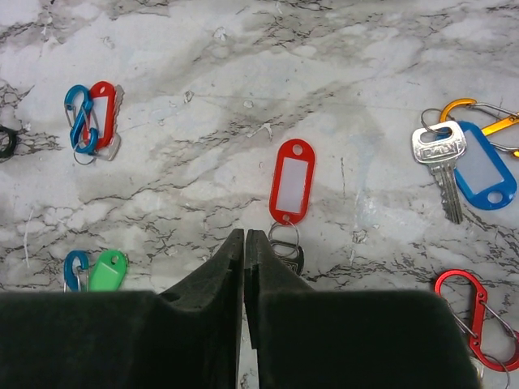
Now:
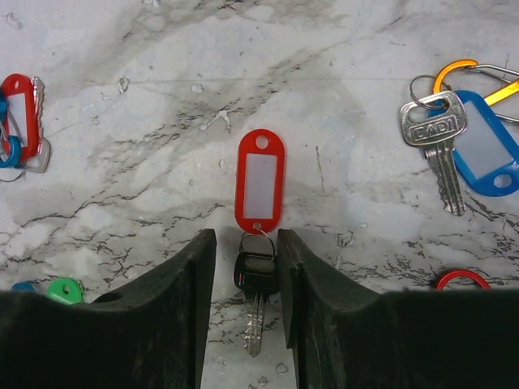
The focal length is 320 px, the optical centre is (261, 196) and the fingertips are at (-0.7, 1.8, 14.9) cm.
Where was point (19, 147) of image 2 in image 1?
[96, 137]
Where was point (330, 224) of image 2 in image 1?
[348, 222]
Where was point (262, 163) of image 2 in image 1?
[296, 167]
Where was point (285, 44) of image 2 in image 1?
[322, 76]
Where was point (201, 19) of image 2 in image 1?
[258, 51]
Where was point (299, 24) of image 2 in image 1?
[336, 62]
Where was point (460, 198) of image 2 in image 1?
[459, 209]
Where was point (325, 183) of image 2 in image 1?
[346, 188]
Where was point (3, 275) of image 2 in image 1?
[61, 244]
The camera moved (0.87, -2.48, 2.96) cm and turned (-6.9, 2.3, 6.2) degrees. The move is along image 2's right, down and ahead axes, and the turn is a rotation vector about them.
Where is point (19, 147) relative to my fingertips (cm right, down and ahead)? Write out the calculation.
In image 1: (96, 137)
Lens distortion: small
Without the rotation = (96, 137) rotated by (6.9, -2.3, -6.2) degrees = (67, 114)
Disparity in x = 67 − 19 = 48 px
Pixels from centre = 67 − 261 = -194 px
Depth = (focal length × move right − pixels from centre × move ahead) ÷ disparity = (320 × 0.87 − (-194) × 2.96) ÷ 48 = (278.4 − (-574.24)) ÷ 48 = 852.64 ÷ 48 = 17.8 cm
Right of the camera ≈ -13.7 cm
Down from the camera ≈ -2.8 cm
Offset = (right, down, depth) − fingertips = (-13.7, -2.8, 17.8) − (-0.7, 1.8, 14.9) = (-13.0, -4.6, 2.9) cm
Between the fingers? no
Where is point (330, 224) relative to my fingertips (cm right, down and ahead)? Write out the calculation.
In image 1: (348, 222)
Lens distortion: small
Without the rotation = (348, 222) rotated by (6.9, -2.3, -6.2) degrees = (334, 175)
Disparity in y = 175 − 224 = -49 px
Pixels from centre = 175 − 196 = -21 px
Depth = (focal length × move down − pixels from centre × move ahead) ÷ disparity = (320 × (-2.48) − (-21) × 2.96) ÷ (-49) = (-793.6 − (-62.16)) ÷ (-49) = -731.44 ÷ (-49) = 14.9 cm
Right of the camera = (x − centre x) × depth ÷ focal length = (330 − 261) × 14.9 ÷ 320 = 3.2 cm
Down from the camera = (y − centre y) × depth ÷ focal length = (224 − 196) × 14.9 ÷ 320 = 1.3 cm
Offset = (right, down, depth) − fingertips = (3.2, 1.3, 14.9) − (-0.7, 1.8, 14.9) = (3.9, -0.5, 0.0) cm
Between the fingers? maybe
